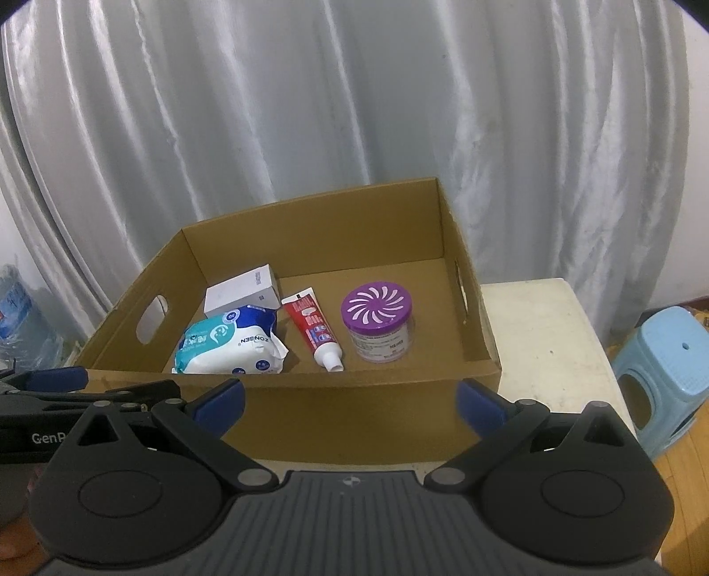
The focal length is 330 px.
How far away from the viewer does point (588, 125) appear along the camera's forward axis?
1.196 feet

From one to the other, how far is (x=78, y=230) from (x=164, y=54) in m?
0.39

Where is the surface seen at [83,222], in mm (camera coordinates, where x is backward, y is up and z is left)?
(-490, 142, 523)

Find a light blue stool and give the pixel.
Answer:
[665,377]

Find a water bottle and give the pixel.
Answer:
(19,319)

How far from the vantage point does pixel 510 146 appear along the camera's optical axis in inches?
16.85

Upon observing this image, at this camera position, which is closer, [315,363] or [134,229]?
[315,363]

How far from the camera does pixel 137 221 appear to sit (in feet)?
1.67

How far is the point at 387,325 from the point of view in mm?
249

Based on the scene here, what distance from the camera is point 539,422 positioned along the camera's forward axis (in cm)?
6.9

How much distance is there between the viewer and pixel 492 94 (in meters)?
0.38

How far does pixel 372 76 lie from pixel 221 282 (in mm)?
356

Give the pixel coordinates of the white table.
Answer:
[545,336]

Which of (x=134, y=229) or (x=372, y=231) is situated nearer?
(x=372, y=231)

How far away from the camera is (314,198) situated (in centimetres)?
35.4

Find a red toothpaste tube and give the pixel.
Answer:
(314,328)

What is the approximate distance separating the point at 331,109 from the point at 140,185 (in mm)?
352

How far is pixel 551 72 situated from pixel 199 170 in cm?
59.3

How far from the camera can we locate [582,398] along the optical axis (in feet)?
0.69

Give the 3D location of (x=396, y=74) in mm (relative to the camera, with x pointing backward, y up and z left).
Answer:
(-381, 306, -70)

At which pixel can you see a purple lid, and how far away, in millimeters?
(379,321), 252 millimeters

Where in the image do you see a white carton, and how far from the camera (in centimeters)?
(241, 292), 36.9 centimeters
